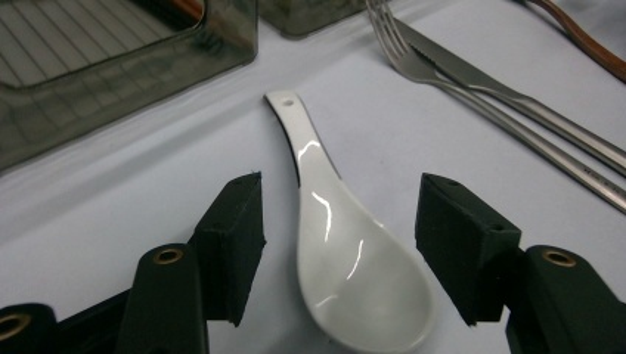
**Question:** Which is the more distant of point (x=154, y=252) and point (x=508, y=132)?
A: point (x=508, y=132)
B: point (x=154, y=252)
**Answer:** A

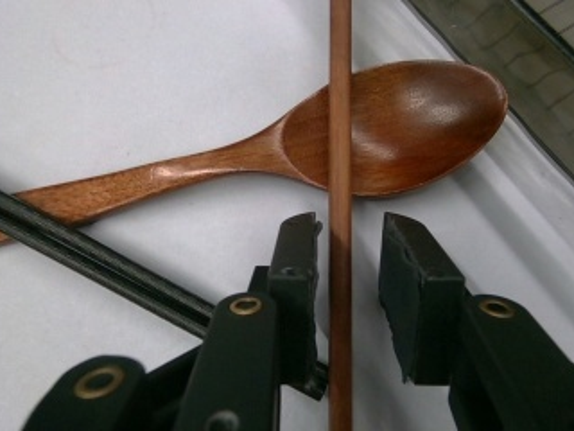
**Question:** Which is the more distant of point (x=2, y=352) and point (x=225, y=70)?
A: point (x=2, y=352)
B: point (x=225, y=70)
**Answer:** B

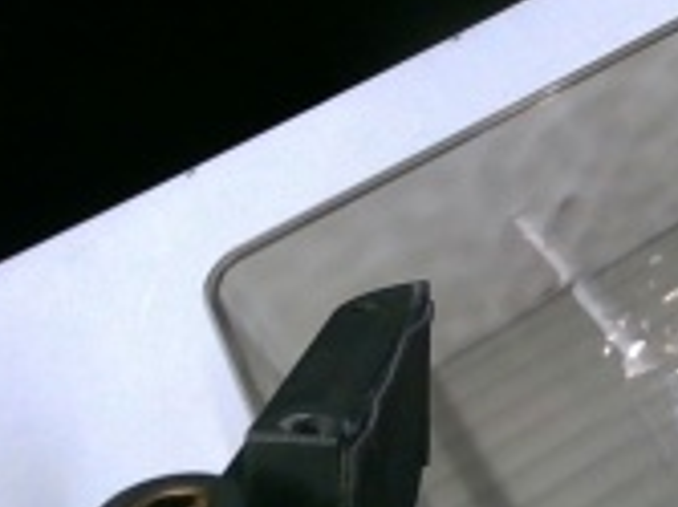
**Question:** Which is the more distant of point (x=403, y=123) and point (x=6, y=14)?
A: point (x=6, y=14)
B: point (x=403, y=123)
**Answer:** A

